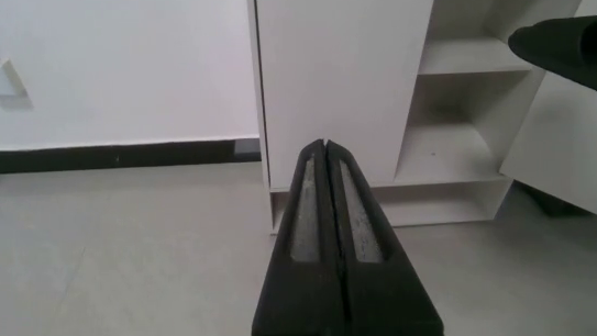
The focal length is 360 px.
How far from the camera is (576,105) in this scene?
494mm

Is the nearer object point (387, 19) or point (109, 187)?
point (387, 19)

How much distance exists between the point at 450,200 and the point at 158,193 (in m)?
0.589

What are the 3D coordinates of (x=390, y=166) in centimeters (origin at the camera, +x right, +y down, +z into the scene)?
(14.7, -0.3, 57.4)

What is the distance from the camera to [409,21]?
42.7cm

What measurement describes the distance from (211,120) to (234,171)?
0.119 m

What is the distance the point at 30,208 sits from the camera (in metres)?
0.705

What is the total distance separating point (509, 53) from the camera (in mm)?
567

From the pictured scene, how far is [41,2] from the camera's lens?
584 mm

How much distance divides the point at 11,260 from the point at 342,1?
69.8 centimetres

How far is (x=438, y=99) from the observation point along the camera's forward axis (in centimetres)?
74.9

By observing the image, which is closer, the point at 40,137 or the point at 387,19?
the point at 387,19

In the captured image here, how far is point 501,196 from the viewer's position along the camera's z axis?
65.6cm

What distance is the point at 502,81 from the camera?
0.598m

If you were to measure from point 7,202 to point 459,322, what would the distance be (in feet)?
2.869

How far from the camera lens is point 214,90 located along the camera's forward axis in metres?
0.703

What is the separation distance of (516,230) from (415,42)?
1.481 ft

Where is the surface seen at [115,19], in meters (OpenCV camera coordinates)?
(-0.315, -0.257, 0.609)

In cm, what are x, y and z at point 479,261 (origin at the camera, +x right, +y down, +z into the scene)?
(32.1, 16.6, 63.2)

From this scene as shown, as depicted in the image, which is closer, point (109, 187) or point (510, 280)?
point (510, 280)

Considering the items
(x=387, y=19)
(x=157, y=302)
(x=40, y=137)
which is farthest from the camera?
(x=40, y=137)

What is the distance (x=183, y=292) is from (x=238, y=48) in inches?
17.21

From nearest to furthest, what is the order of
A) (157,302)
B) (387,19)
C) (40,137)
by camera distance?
(387,19) < (157,302) < (40,137)
